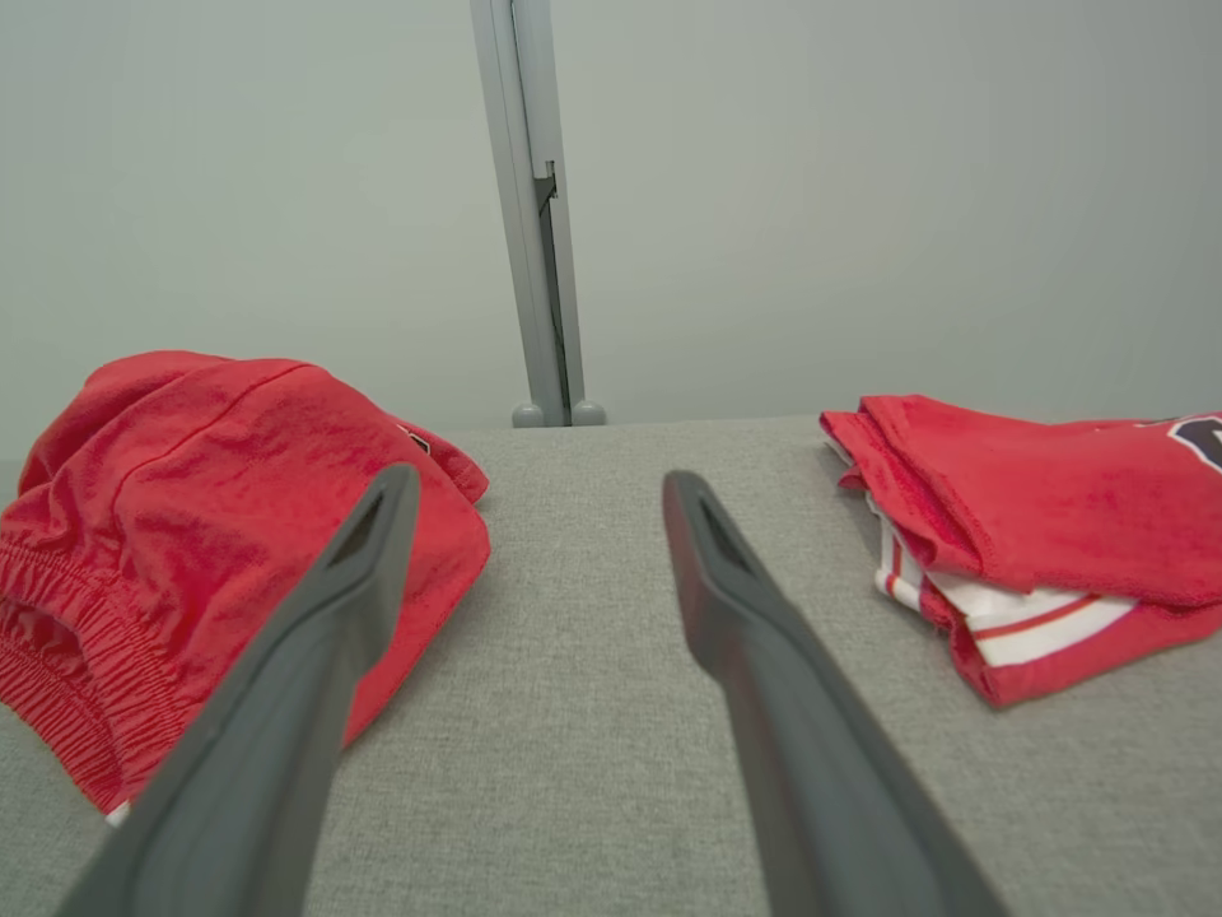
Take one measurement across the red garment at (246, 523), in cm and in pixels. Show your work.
Real size ~ 16.5 cm
Endpoints: (70, 773), (344, 384)
Size in the image = sqrt((344 - 70)**2 + (773 - 384)**2) = 476 px
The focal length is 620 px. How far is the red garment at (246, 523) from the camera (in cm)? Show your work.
Depth = focal length * real size / size in the image = 620 * 16.5 / 476 = 21.5 cm
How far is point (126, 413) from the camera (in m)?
0.216
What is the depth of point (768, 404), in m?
0.683
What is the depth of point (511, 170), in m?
0.600
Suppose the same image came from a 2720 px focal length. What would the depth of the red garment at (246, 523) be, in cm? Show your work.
Depth = focal length * real size / size in the image = 2720 * 16.5 / 476 = 94.3 cm
